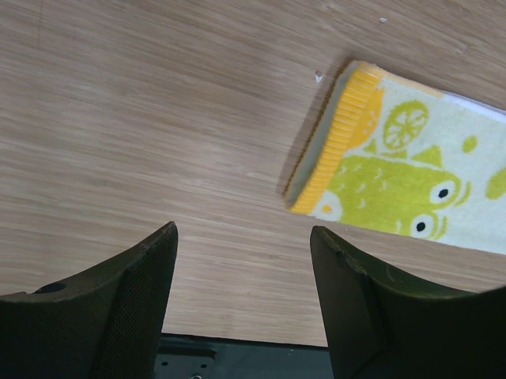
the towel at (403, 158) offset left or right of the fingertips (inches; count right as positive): +4.8
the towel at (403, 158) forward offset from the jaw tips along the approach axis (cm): 9.3
